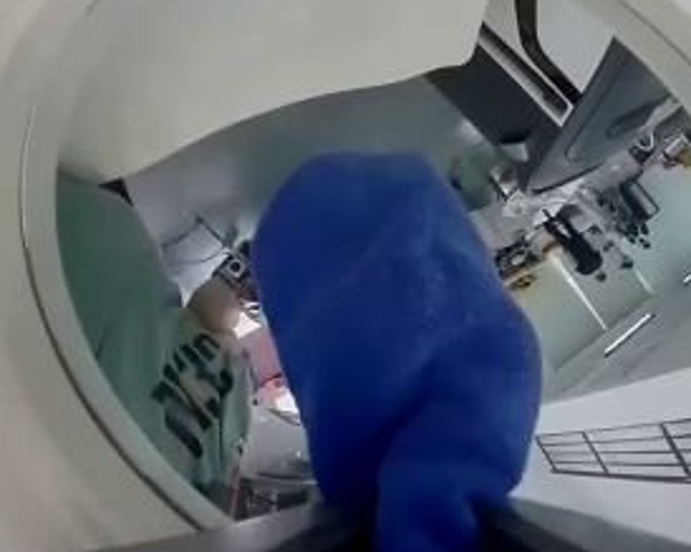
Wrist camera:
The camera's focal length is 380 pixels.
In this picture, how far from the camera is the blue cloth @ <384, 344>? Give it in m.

0.098 m

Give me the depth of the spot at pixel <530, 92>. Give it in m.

0.863 m

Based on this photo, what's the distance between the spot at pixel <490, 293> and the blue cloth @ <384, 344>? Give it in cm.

3.3 cm

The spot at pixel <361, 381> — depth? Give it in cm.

9.8 cm

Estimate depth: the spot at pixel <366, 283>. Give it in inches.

4.1 in

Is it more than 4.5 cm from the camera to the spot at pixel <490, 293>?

yes

